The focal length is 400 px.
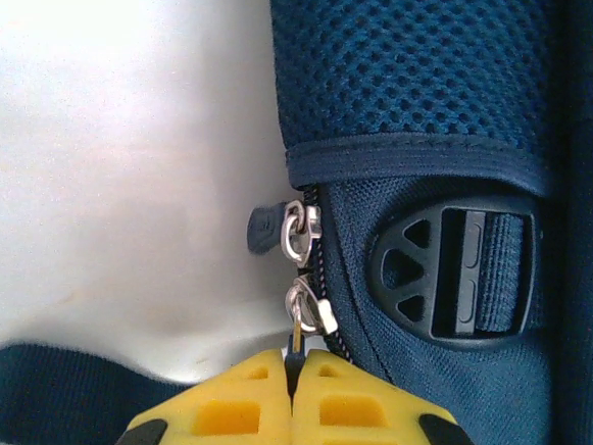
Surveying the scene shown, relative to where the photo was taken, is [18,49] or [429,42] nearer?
[429,42]

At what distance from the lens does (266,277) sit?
0.129 m

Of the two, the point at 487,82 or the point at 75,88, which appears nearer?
the point at 487,82

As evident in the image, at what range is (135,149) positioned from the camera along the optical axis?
0.115 meters

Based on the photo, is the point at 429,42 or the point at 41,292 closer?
the point at 429,42

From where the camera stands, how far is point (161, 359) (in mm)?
116

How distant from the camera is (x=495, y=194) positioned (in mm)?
85

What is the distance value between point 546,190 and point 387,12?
5.1cm

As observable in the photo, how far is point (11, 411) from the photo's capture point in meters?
0.097

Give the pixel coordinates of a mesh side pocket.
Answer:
[408, 63]

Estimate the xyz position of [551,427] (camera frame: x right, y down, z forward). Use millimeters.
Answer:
(59, 47, 93)

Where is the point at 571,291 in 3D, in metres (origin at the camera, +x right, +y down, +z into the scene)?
(0.059, 0.015, 0.086)

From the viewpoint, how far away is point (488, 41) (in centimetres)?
8.4

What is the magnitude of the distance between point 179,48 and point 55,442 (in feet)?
0.372

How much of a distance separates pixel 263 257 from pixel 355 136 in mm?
58

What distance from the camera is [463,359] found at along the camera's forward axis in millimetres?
87

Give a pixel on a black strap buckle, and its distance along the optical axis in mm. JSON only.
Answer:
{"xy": [459, 272], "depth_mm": 85}

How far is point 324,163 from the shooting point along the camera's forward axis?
0.280ft

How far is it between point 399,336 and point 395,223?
0.080 feet
